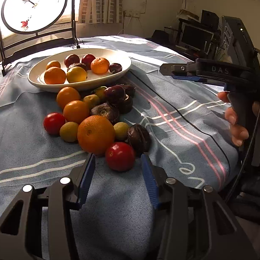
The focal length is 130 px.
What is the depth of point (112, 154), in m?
0.121
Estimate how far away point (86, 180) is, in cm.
8.1
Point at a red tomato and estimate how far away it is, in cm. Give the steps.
Location: (120, 156)
Opposite edges: (105, 156), (135, 156)
Size in the image = 135 - 105 = 30 px
Actual size ≈ 2.9 cm
Depth = focal length · actual size / size in the image = 130 · 2.9 / 30 = 12.6 cm
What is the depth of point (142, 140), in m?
0.134
